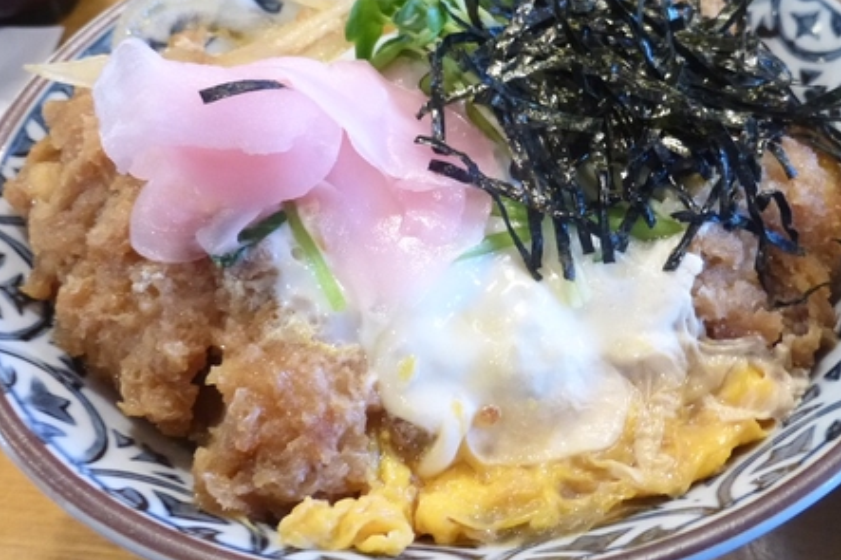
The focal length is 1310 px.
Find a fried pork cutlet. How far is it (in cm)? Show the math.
Pixel: (293, 374)
Opposite edges: (57, 329), (832, 306)
Span in the image = √((832 - 57)² + (329 - 306)²) = 775 px
True span ≈ 13.6 cm
Depth = focal length × true span / span in the image = 1310 × 13.6 / 775 = 23.0 cm
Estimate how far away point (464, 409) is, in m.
0.221
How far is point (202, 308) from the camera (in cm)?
23.1
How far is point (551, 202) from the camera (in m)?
0.229
